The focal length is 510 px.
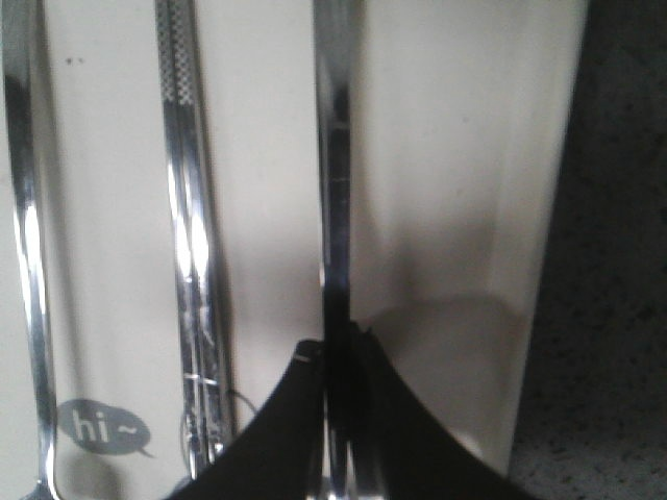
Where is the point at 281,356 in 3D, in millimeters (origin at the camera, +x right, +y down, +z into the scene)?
(-13, 32, 137)

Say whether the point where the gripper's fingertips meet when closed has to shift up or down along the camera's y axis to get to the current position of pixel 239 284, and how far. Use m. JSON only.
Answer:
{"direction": "up", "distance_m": 0.020}

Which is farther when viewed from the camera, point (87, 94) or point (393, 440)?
point (87, 94)

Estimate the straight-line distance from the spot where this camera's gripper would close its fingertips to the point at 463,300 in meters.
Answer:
0.034

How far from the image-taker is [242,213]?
130 mm

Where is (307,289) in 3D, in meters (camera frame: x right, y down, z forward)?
(-0.006, 0.013, 0.131)

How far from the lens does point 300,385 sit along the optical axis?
0.091 metres

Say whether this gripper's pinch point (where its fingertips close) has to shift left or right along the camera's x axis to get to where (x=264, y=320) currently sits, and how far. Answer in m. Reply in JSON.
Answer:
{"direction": "left", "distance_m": 0.020}

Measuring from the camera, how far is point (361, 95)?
4.59 inches

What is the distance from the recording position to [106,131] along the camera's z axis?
0.133 meters

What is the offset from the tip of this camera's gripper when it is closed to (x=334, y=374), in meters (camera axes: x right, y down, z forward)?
(-0.002, 0.001, 0.008)

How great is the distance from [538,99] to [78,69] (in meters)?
0.110

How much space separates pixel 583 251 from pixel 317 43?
0.075 meters

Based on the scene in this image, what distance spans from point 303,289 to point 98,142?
0.216 feet

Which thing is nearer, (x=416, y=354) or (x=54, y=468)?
(x=416, y=354)

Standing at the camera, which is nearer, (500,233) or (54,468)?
(500,233)

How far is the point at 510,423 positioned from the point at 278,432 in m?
0.074

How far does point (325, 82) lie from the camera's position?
11.7 centimetres

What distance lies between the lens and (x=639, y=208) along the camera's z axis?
4.34 inches

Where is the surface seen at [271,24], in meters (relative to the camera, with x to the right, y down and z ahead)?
(-0.013, -0.049, 0.118)

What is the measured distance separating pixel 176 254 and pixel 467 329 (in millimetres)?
77

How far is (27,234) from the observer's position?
0.474 feet

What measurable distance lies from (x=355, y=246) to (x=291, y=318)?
0.087 feet

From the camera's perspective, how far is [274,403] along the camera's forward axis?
0.086 m

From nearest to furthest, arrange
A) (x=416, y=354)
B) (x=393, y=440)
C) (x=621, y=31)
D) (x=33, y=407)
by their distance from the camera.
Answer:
(x=393, y=440)
(x=621, y=31)
(x=416, y=354)
(x=33, y=407)

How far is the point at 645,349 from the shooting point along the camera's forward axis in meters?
0.117

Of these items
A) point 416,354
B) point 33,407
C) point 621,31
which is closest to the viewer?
point 621,31
